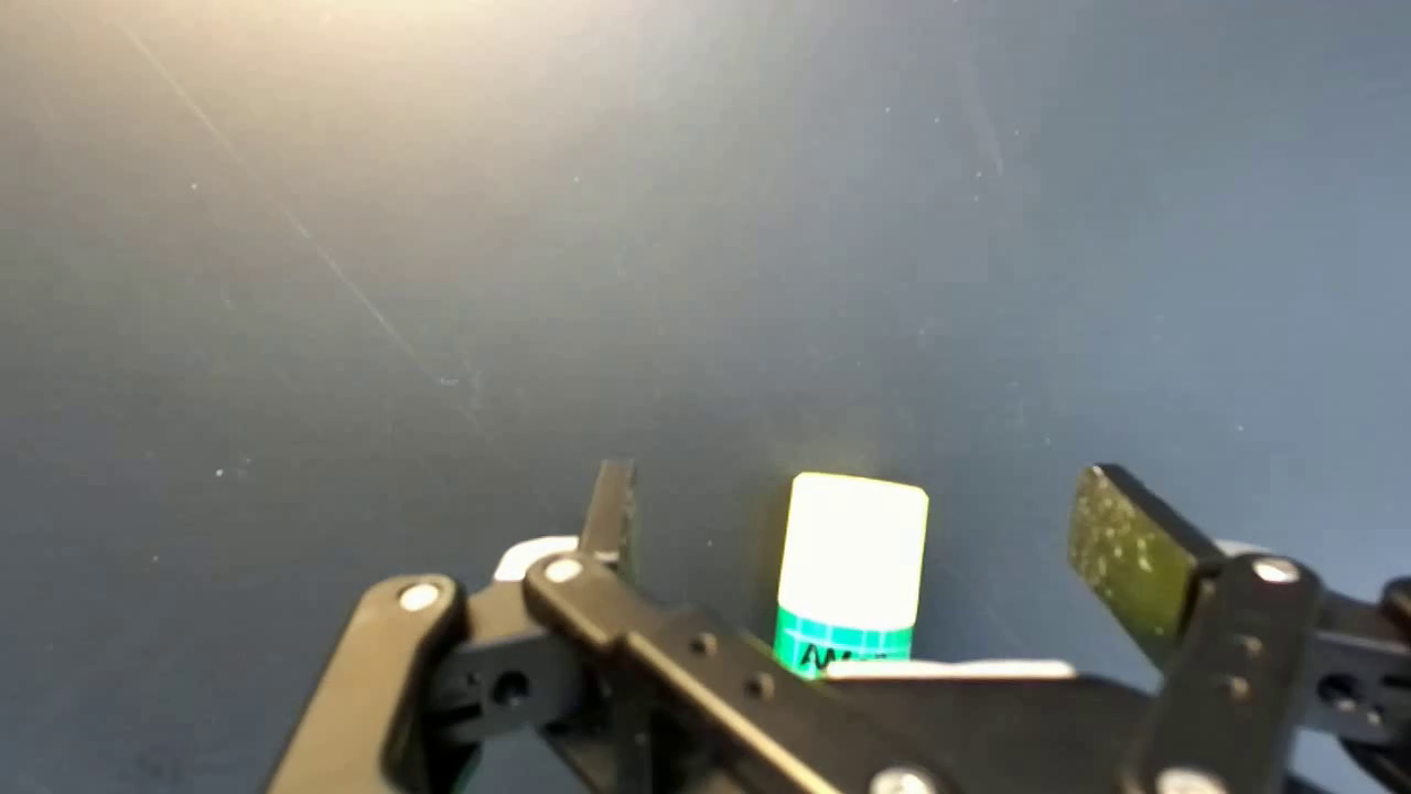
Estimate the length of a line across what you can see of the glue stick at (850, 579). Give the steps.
True size ≈ 3.0 cm
Endpoints: (780, 571), (918, 587)
Apparent size = √((918 - 780)² + (587 - 571)²) = 139 px
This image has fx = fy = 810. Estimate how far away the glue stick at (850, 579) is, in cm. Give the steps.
Distance = focal length × true size / apparent size = 810 × 3.0 / 139 = 17.5 cm
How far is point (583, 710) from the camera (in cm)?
11.6
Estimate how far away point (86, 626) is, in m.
0.197
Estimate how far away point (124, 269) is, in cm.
19.9
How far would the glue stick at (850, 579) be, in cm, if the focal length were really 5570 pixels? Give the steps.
Distance = focal length × true size / apparent size = 5570 × 3.0 / 139 = 120.2 cm
